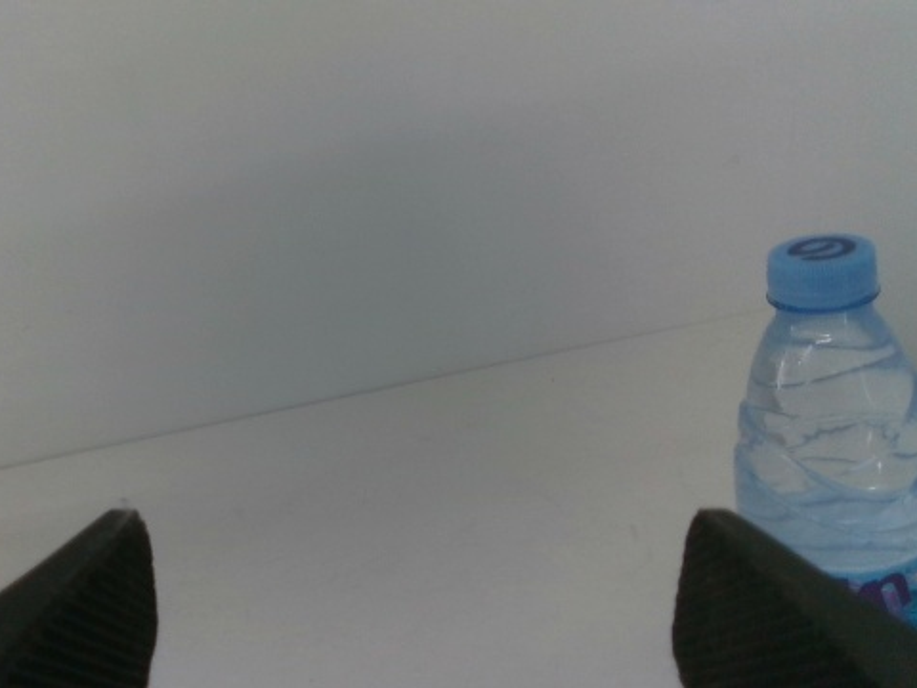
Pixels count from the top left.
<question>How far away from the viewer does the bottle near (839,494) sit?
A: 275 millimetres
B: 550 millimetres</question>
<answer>A</answer>
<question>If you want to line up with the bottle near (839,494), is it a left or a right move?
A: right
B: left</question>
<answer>A</answer>
